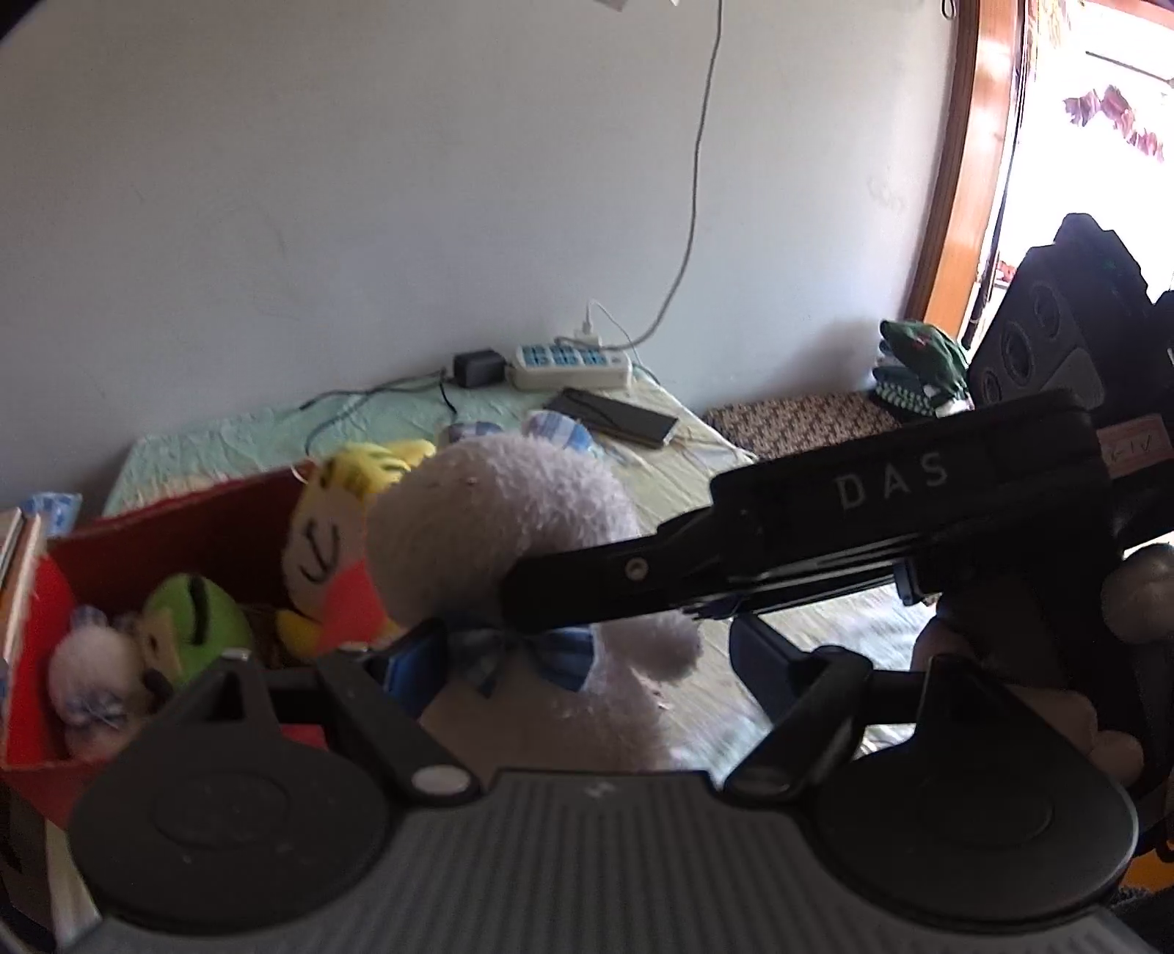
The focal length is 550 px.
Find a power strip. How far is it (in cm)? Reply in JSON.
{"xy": [540, 365], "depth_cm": 73.0}
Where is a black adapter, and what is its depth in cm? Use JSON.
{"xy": [475, 369], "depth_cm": 71.4}
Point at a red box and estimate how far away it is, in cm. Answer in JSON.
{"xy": [226, 534], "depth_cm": 30.9}
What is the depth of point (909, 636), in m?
0.424
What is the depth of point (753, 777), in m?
0.061
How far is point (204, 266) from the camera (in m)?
0.497
